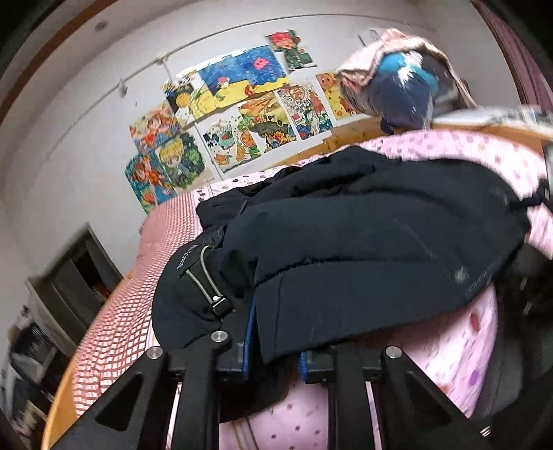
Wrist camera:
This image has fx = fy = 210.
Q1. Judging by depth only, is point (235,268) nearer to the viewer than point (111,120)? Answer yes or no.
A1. Yes

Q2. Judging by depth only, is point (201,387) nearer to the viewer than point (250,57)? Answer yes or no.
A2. Yes

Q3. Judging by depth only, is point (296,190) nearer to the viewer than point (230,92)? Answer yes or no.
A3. Yes

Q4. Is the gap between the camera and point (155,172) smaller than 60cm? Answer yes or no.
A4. No

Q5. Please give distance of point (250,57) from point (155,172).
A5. Around 96.2cm.

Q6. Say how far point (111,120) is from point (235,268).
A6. 151.9cm or so.

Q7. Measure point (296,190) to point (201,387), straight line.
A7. ~36.4cm

